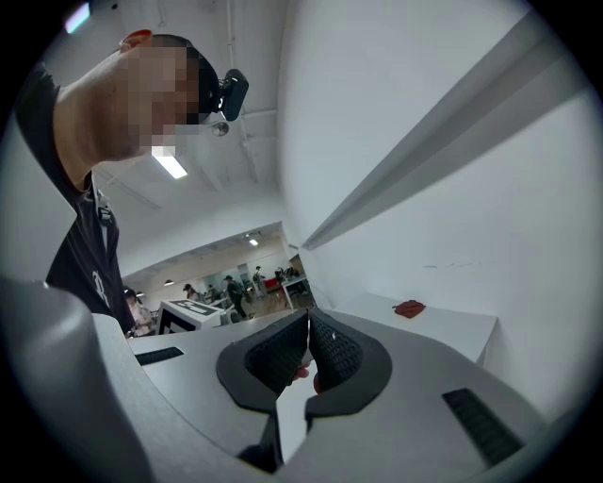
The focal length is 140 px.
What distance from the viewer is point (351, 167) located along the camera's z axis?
1.962 ft

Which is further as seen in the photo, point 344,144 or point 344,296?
point 344,296

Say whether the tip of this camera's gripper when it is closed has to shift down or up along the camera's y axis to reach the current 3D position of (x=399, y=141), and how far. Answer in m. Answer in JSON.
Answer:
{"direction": "up", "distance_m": 0.349}

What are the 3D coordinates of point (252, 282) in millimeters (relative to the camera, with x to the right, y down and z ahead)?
(-1567, 1362, 4172)

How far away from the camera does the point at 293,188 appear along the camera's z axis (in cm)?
172.7

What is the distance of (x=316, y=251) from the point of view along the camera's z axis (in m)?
2.159

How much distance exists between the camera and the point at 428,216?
455 mm

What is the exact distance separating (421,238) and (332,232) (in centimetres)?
91.7

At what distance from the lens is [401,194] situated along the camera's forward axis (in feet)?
1.789

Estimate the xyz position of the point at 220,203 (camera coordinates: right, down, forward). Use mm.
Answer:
(-1611, -681, 2479)

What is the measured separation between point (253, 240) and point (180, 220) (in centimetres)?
244.0

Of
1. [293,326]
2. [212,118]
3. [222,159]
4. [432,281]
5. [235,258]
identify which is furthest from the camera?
[235,258]

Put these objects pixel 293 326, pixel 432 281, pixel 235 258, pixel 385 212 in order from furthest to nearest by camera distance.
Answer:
pixel 235 258 > pixel 385 212 > pixel 432 281 > pixel 293 326

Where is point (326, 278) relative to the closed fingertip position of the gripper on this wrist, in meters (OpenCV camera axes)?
(0.351, 0.549, 1.968)

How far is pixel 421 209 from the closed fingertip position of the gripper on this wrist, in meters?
0.634

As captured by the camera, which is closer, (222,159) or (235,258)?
(222,159)

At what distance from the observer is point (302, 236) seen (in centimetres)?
206.5

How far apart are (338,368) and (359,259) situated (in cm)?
108.3

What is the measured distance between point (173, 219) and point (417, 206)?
3.520 meters

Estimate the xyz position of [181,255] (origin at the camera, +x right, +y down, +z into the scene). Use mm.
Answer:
(-2287, 311, 2180)

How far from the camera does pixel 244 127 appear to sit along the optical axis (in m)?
1.417

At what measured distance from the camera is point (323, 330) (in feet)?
0.270

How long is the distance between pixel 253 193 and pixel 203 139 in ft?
4.412

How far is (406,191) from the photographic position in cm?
51.7

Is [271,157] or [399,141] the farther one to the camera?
[271,157]

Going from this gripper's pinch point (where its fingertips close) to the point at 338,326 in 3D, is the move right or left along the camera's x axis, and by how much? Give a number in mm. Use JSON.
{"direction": "right", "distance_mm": 28}

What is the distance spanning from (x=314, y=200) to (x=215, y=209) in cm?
217.6
